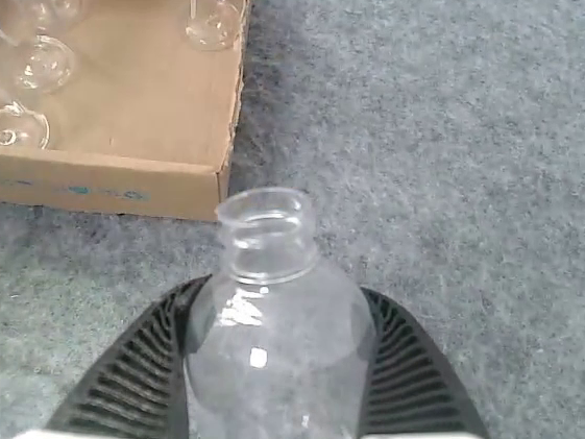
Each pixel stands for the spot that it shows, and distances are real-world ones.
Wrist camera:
Let me check the distance from pixel (176, 407) to pixel (574, 70). -> Around 30.1 cm.
Let me check the distance from pixel (56, 133) to pixel (150, 69). -> Around 6.2 cm.
Let me check the distance from pixel (16, 342) to pixel (136, 119). -> Around 12.4 cm.
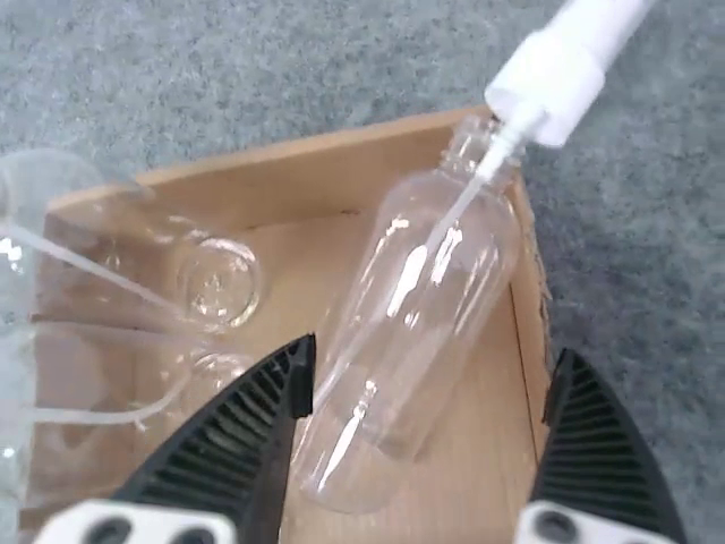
Let me check the distance from pixel (358, 186) to the brown cardboard box at (284, 159). -> Around 3.2 cm.
Let me check the distance from pixel (373, 492) to pixel (383, 28). -> Around 19.0 cm.
Let me check the distance from pixel (525, 465) to pixel (701, 373). -> Around 6.3 cm.
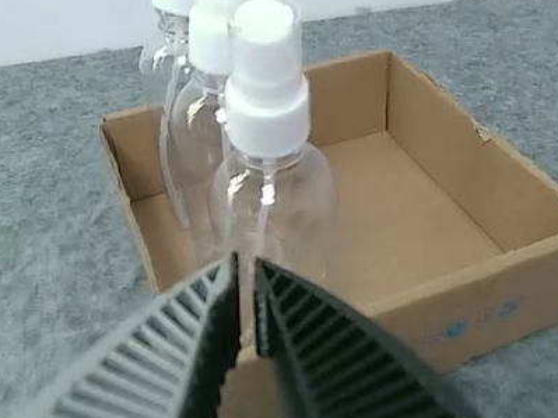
Let me check the distance from the box at (490, 229) to pixel (446, 111). -> Around 7.4 cm.
Let me check the distance from pixel (400, 132) to pixel (27, 130). -> Around 26.6 cm.
Let me check the distance from pixel (430, 178) to pixel (360, 139). -> Around 5.6 cm.
